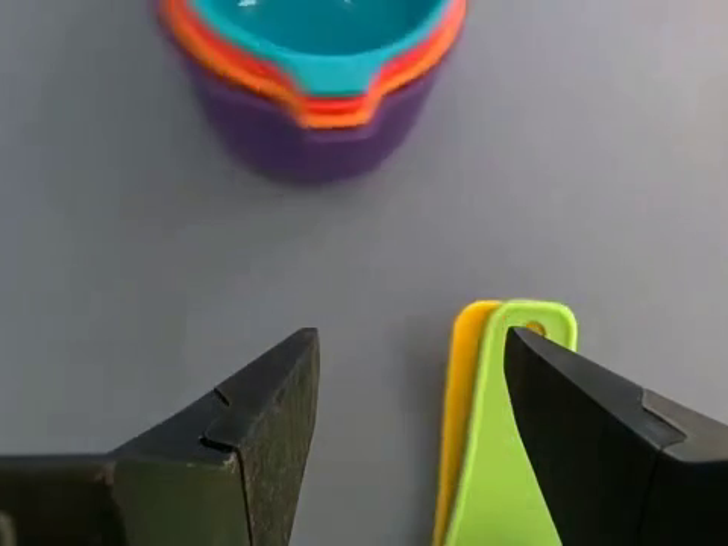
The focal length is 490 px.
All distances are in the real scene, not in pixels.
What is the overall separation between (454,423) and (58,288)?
12.0cm

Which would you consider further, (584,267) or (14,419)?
(584,267)

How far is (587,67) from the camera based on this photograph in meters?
0.193

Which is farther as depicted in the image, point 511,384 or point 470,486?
point 470,486

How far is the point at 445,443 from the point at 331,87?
0.328ft

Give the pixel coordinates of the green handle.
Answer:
(504, 425)

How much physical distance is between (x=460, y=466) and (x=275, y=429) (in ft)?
0.277

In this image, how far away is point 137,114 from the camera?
16.4 cm

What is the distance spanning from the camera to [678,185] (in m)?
0.182

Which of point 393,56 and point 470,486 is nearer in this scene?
point 393,56

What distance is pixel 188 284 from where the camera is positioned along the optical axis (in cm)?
15.0

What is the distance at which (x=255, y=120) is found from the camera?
5.05 inches

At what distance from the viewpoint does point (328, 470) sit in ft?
0.459

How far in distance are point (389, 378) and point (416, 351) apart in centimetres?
1.2

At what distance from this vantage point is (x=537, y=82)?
0.187 m

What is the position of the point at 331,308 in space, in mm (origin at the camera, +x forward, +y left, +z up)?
(153, 10, -11)

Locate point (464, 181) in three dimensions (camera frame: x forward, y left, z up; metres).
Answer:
(0.171, -0.035, 0.032)

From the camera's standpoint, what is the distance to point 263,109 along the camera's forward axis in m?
0.120
